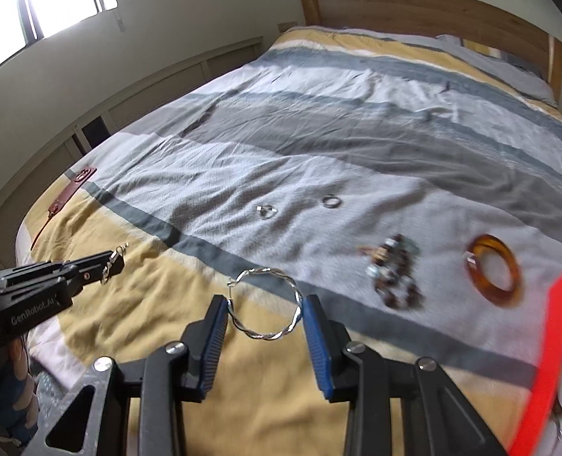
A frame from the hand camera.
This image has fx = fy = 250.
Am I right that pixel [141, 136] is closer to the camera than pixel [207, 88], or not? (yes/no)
yes
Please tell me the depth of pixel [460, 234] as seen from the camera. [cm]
21.4
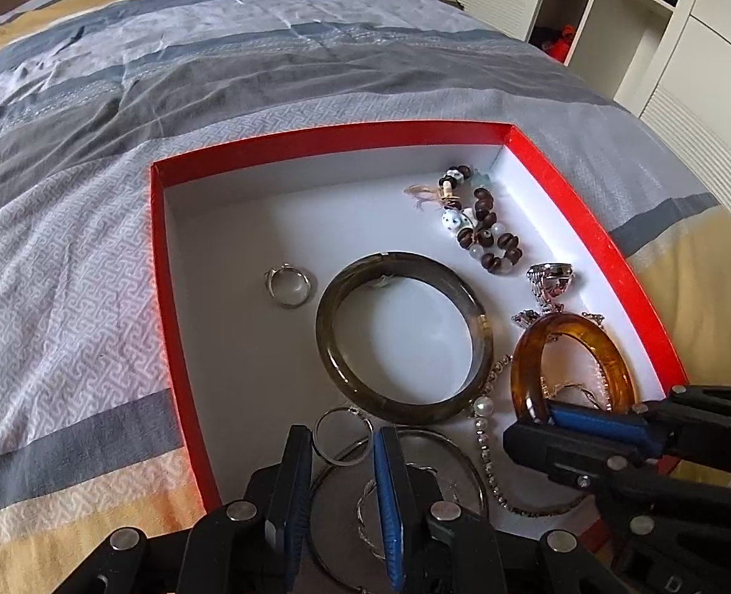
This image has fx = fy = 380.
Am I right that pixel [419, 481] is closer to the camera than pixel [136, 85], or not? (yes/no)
yes
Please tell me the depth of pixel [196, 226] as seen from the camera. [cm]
17.2
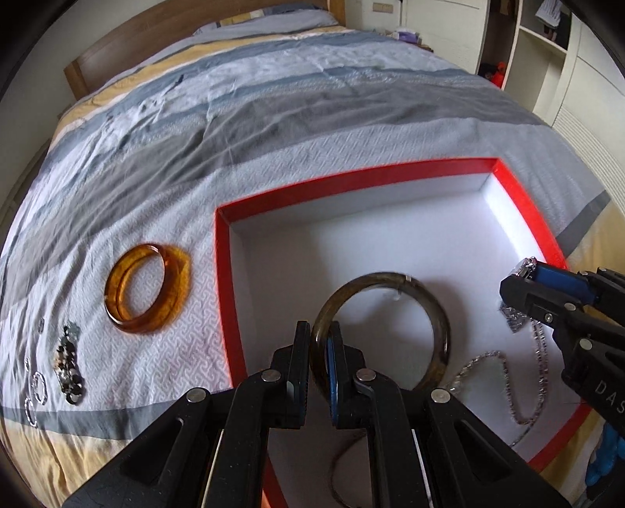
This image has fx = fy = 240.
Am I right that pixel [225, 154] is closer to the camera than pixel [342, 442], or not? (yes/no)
no
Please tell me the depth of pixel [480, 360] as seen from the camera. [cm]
11.5
